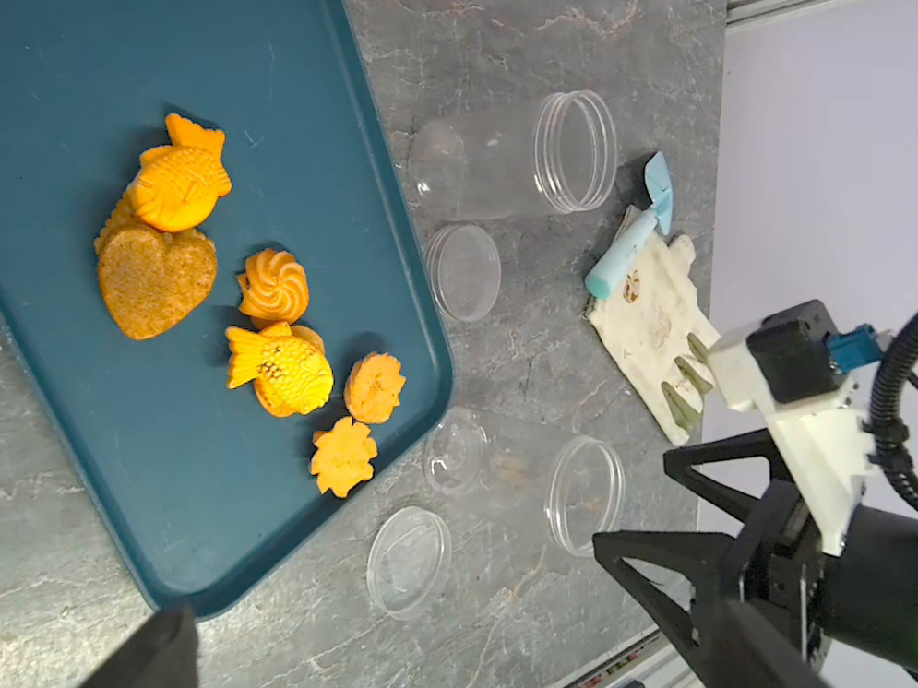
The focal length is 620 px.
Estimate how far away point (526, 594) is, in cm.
50.4
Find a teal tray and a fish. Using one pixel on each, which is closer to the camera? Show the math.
Teal tray: pixel (39, 31), depth ~ 26.1 cm
Fish: pixel (279, 361), depth ~ 31.7 cm
Depths: 26.1 < 31.7
Answer: teal tray
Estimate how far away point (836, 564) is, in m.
0.241
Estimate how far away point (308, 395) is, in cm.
32.7
